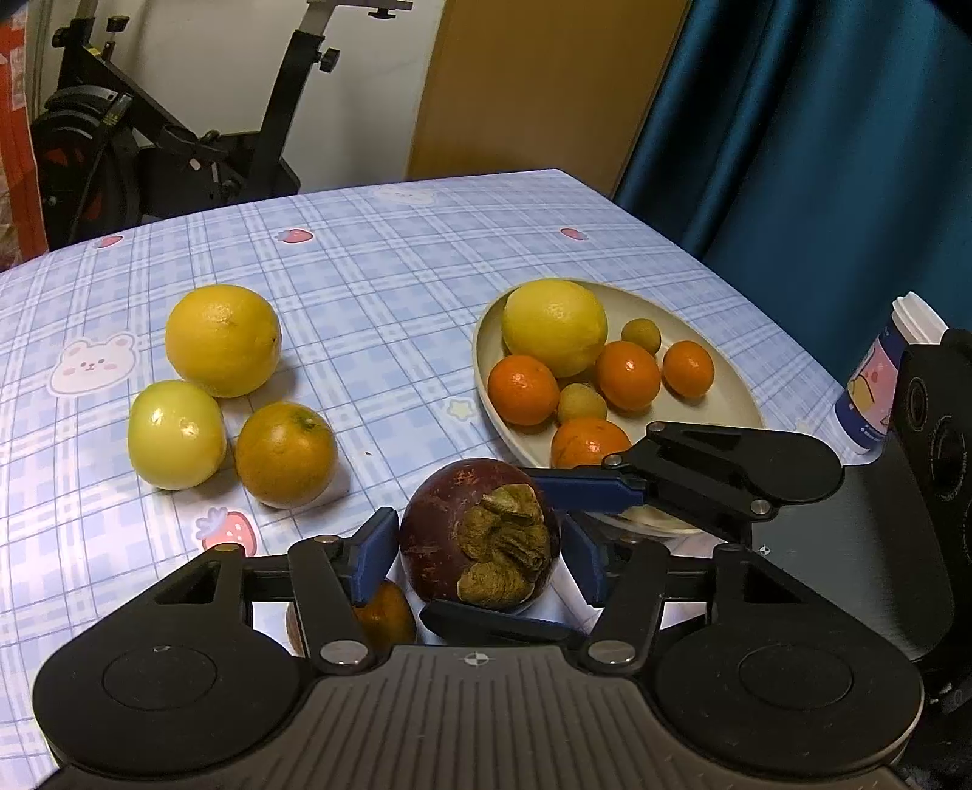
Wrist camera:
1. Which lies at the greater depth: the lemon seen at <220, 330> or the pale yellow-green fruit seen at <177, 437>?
The lemon
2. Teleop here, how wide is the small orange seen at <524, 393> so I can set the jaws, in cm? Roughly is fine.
3 cm
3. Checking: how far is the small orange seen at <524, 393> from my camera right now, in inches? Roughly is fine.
9 in
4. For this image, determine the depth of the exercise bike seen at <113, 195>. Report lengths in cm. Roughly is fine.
71 cm
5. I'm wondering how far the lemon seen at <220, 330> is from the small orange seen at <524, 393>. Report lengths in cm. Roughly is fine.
14 cm
